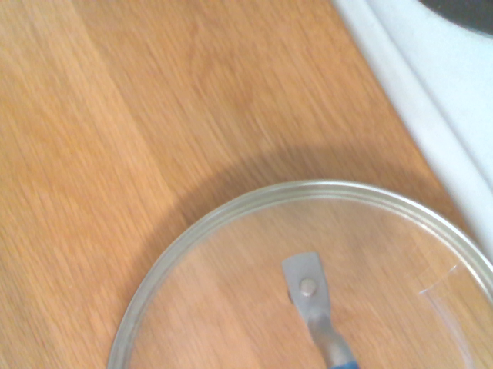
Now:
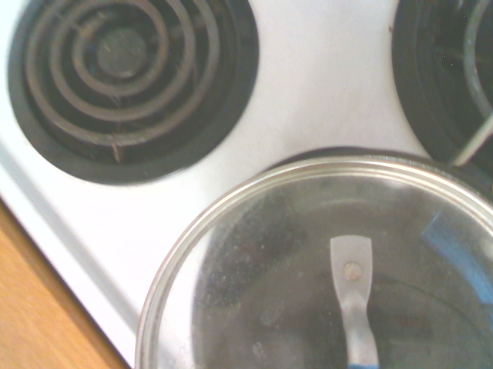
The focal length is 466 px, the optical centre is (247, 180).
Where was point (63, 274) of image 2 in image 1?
[423, 143]
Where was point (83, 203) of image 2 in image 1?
[449, 54]
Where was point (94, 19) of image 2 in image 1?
out of view
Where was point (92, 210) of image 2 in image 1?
[461, 66]
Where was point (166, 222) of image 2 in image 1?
out of view
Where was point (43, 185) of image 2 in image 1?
[392, 15]
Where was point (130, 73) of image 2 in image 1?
out of view
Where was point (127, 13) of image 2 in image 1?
out of view
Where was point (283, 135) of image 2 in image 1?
out of view
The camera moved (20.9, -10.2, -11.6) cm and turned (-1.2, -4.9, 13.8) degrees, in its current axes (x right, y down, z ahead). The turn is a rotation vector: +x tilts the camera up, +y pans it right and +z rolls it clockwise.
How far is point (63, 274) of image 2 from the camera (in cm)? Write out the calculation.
Same point in image 1: (423, 143)
Lens distortion: small
With the camera's turn undone = (423, 143) rotated by (1.2, 4.9, -13.8) degrees = (454, 84)
Shift in x = 454 - 63 = 391 px
Pixels from centre = 454 - 247 = 207 px
Depth = (focal length * move right - pixels from centre * move ahead) / shift = (466 * 20.9 - 207 * (-11.6)) / 391 = (9739.4 - (-2401.2)) / 391 = 12140.6 / 391 = 31.1 cm
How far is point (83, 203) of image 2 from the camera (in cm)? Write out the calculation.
Same point in image 1: (449, 54)
Lens distortion: small
With the camera's turn undone = (449, 54) rotated by (1.2, 4.9, -13.8) degrees = (460, -13)
Shift in x = 460 - 83 = 377 px
Pixels from centre = 460 - 247 = 213 px
Depth = (focal length * move right - pixels from centre * move ahead) / shift = (466 * 20.9 - 213 * (-11.6)) / 377 = (9739.4 - (-2470.8)) / 377 = 12210.2 / 377 = 32.4 cm
